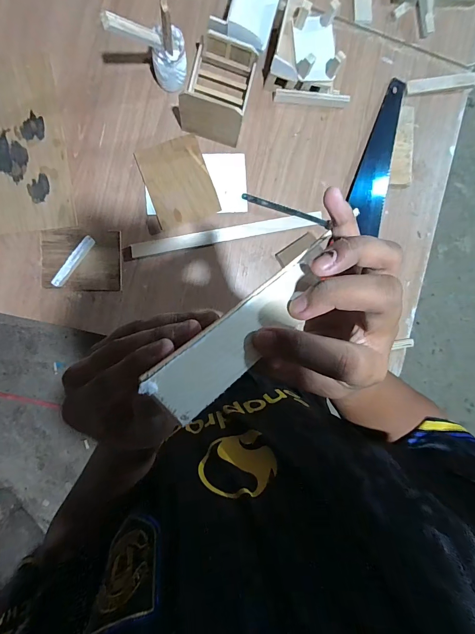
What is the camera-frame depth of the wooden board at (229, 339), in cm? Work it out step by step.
Edge pixels: (138, 389), (328, 241)
True size across the view ≈ 13.3 cm
Apparent size = √((328 − 138)² + (389 − 241)²) = 241 px
Focal length ≈ 320 px
Distance = focal length × true size / apparent size = 320 × 13.3 / 241 = 17.7 cm
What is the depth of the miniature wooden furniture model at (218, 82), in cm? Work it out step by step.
Edge pixels: (233, 39), (201, 137)
True size across the view ≈ 20.2 cm
Apparent size = √((233 − 201)² + (137 − 39)²) = 103 px
Distance = focal length × true size / apparent size = 320 × 20.2 / 103 = 62.8 cm
